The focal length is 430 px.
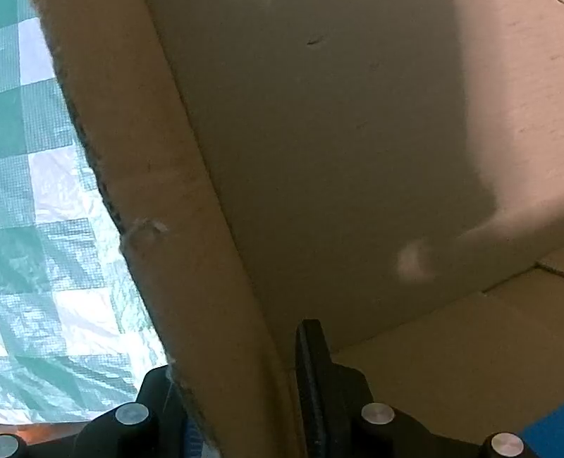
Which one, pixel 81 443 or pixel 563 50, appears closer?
pixel 81 443

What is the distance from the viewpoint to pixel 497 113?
0.650 ft

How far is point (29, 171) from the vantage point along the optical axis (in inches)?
8.33

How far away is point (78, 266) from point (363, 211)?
0.515ft

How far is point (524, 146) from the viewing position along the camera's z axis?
0.663 feet

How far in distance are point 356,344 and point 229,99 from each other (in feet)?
0.432

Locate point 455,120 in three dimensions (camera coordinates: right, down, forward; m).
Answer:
(0.086, -0.053, 0.196)

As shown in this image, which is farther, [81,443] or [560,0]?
[560,0]

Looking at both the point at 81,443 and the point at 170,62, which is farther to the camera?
the point at 170,62

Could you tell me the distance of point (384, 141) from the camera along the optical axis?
0.638 ft

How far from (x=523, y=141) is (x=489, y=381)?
0.130 m

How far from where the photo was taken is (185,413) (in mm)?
86

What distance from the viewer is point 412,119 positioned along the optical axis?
0.637ft

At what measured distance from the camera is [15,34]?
0.644 feet

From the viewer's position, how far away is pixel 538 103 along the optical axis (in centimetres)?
19.9

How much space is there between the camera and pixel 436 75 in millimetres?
192

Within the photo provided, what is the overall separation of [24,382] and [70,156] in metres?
0.150

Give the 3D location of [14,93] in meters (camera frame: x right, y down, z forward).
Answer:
(-0.151, -0.077, 0.203)

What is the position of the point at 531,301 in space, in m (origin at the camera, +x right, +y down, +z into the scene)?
(0.120, 0.035, 0.181)

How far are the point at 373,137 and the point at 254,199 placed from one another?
2.42 inches

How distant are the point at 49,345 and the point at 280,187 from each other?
0.170 m
